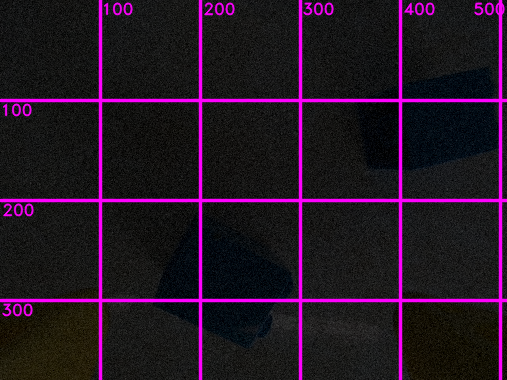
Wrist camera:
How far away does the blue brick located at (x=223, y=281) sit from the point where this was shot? Approximately 10.7 centimeters
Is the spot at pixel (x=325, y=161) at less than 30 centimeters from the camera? Yep
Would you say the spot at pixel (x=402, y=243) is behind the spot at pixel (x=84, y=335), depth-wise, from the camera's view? Yep
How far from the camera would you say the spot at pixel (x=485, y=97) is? Approximately 11.6 centimeters
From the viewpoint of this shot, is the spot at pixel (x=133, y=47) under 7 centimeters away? Nope
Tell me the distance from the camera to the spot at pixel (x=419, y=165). Approximately 11.4 centimeters
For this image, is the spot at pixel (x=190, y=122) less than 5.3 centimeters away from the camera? Nope
